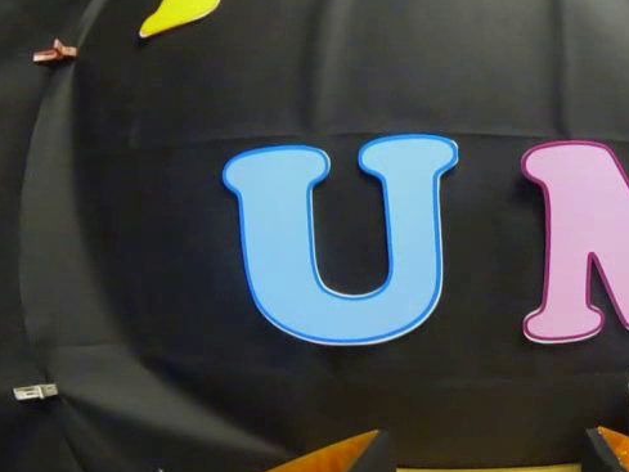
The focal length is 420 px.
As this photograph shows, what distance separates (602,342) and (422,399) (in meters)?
0.264

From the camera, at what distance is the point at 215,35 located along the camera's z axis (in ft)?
2.019

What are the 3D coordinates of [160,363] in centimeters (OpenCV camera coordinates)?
(-29.9, 24.0, 67.7)

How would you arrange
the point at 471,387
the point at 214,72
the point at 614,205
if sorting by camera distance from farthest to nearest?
the point at 214,72, the point at 471,387, the point at 614,205

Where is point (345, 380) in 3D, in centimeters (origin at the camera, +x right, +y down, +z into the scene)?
(3.1, 22.7, 55.0)

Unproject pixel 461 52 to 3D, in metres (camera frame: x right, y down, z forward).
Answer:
(0.169, -0.279, 0.469)

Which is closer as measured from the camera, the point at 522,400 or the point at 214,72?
the point at 522,400

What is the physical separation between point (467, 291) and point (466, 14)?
42.9 centimetres

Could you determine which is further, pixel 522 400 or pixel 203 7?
pixel 203 7

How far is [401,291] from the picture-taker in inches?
19.84

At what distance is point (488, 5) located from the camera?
45.5 centimetres

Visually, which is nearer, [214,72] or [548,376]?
[548,376]

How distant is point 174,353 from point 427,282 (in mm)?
455

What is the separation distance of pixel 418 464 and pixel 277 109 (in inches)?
25.32

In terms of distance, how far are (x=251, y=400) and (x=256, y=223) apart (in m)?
0.313

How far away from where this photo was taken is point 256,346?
594mm

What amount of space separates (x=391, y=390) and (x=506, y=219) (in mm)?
308

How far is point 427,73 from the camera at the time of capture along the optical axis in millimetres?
486

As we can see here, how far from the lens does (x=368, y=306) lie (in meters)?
0.521

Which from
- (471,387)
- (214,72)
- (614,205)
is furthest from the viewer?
(214,72)

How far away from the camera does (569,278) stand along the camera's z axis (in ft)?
1.394

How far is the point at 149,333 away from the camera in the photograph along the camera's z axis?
678 mm

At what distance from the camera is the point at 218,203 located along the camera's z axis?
23.71 inches
